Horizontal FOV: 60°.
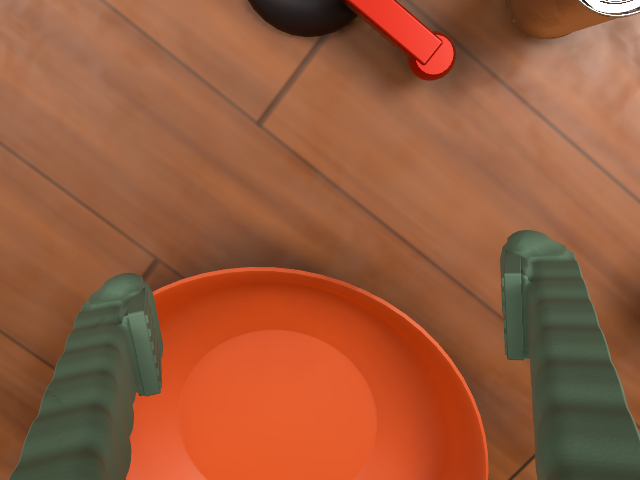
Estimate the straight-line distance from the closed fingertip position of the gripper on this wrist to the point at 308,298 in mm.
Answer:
143

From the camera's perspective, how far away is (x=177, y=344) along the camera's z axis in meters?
0.39

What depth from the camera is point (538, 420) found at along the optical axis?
0.12 metres

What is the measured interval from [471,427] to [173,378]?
0.690 ft

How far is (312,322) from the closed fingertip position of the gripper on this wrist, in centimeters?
15.9

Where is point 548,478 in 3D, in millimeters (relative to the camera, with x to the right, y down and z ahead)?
(39, 41, 95)

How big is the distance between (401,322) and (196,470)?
213 mm

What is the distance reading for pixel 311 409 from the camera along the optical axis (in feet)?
1.34

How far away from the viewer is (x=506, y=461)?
0.42 m

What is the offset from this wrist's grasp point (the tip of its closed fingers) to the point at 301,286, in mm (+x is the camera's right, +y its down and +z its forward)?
(-15, 6, 130)

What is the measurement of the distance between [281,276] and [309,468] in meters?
0.18

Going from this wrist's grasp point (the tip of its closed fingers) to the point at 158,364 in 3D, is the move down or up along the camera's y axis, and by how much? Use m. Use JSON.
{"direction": "down", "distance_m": 0.022}

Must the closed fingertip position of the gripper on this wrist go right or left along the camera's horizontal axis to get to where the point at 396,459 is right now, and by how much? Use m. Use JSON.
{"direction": "right", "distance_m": 0.054}

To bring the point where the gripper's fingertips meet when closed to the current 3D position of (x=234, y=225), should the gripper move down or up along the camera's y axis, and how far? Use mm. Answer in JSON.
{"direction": "up", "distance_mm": 34}

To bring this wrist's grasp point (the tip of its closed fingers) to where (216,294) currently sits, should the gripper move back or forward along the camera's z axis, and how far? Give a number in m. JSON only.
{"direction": "forward", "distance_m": 0.137}

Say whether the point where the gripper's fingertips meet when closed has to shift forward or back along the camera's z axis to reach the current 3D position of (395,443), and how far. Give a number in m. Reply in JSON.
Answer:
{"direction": "forward", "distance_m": 0.174}

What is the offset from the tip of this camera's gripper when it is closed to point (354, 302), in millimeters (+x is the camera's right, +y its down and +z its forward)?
(19, 17, 128)

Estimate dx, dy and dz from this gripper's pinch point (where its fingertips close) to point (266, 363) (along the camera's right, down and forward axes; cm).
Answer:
(-4.2, 6.6, 16.9)

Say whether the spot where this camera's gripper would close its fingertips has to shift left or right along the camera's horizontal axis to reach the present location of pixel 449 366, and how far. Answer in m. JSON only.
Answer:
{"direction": "right", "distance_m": 0.074}

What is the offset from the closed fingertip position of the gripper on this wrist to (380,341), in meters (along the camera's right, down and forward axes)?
(0.039, 0.046, 0.149)
